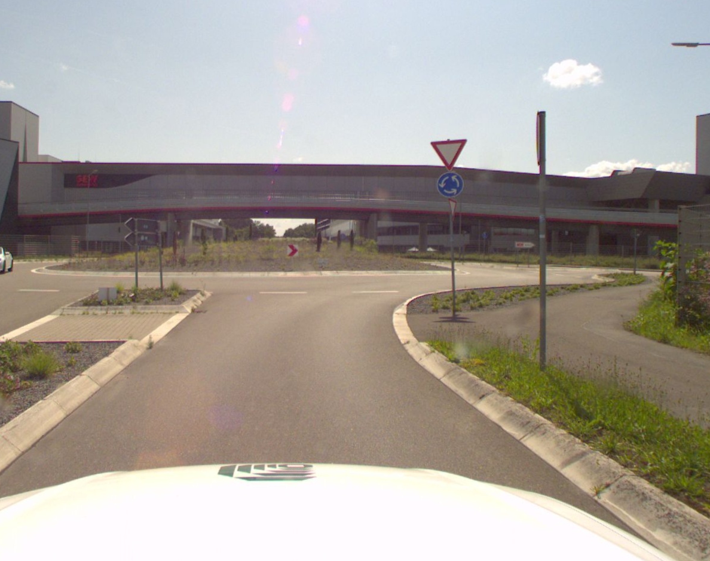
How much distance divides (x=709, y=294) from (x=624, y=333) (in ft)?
4.74

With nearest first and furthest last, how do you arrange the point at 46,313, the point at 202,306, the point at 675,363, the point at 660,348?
the point at 675,363
the point at 660,348
the point at 46,313
the point at 202,306

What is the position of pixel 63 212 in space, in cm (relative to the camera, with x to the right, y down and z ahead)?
(-3565, -812, 6549)

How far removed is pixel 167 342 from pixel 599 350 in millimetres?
6192

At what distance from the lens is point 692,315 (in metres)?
10.4

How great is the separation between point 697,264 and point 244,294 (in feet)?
35.0

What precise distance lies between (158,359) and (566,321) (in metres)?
7.69

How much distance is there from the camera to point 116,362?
6797 mm

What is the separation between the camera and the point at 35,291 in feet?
56.2

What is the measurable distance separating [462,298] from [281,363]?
337 inches

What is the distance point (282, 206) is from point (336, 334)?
2386 inches

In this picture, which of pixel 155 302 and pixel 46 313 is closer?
pixel 46 313

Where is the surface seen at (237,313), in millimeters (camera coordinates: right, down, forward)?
(-2618, 698, 12429)

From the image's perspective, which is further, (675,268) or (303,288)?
(303,288)

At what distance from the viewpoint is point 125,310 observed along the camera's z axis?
12279 millimetres

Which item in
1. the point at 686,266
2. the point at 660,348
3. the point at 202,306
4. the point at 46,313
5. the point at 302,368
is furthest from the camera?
the point at 202,306

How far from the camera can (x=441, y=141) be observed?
14.2m

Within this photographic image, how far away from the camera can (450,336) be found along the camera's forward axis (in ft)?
28.2

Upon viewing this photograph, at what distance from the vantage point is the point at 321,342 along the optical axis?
8.91 m

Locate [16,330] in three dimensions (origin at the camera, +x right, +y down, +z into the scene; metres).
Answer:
(-6.13, 0.91, 9.67)

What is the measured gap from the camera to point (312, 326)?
1070cm

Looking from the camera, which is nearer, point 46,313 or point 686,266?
point 686,266

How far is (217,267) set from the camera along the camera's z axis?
86.9ft
